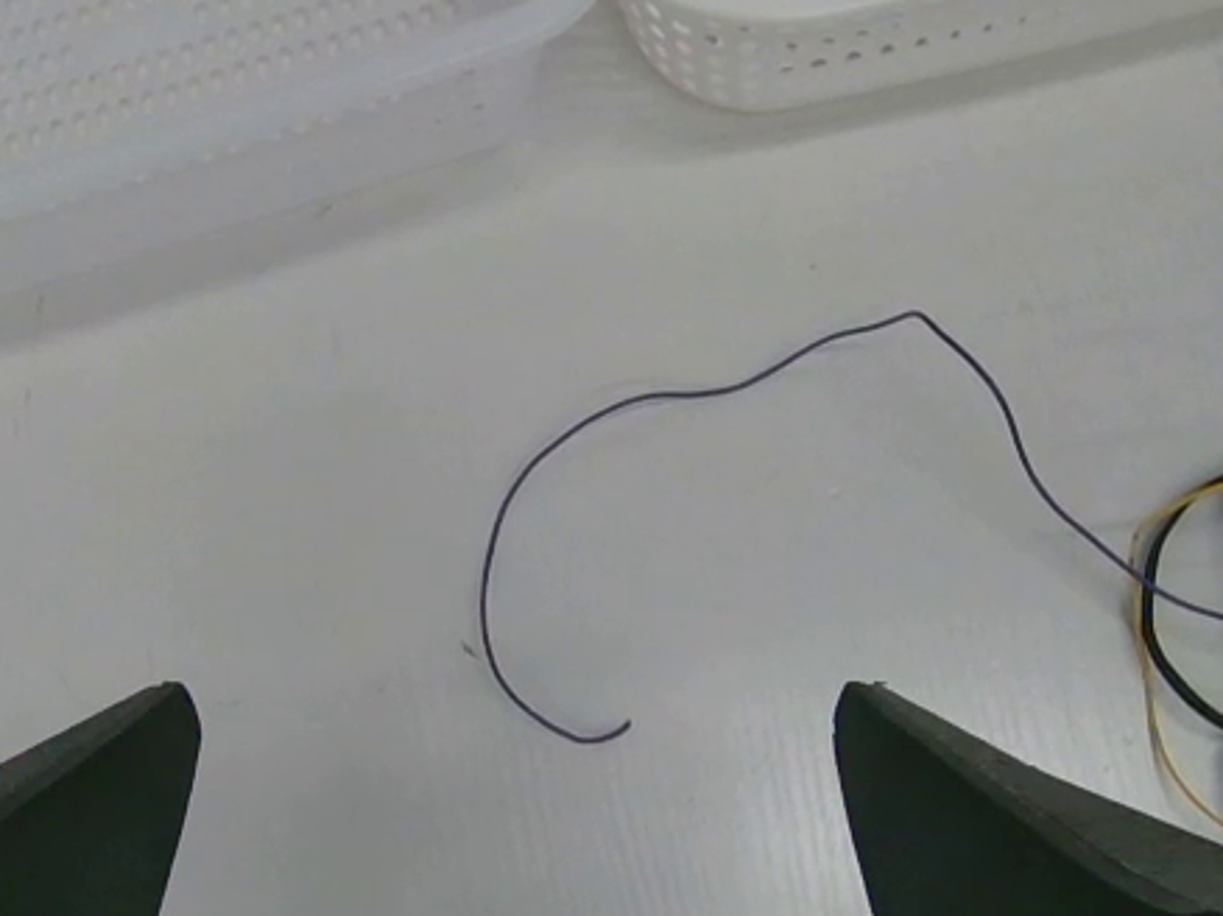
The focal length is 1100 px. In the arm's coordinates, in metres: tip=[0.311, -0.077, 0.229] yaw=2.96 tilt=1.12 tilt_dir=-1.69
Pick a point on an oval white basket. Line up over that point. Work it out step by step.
Oval white basket: at (769, 1)
Spot straight below the gripper: (606, 784)
Offset right in the image ~ 0.056 m
Offset up in the image ~ 0.220 m
Image right, in the arm's axes = (cos(yaw), sin(yaw)) = (cos(2.96), sin(2.96)) = (-0.984, 0.181)
Image up, in the arm's axes = (-sin(yaw), cos(yaw)) = (-0.181, -0.984)
Move = offset right * image right + offset up * image up = 0.056 * (-0.984, 0.181) + 0.220 * (-0.181, -0.984) = (-0.095, -0.206) m
New position = tip + move = (0.311, -0.077) + (-0.095, -0.206) = (0.216, -0.283) m
Length of the move = sqrt((-0.095)**2 + (-0.206)**2) = 0.227 m
Lined up already (within 0.02 m)? 0.227 >= 0.02, so no
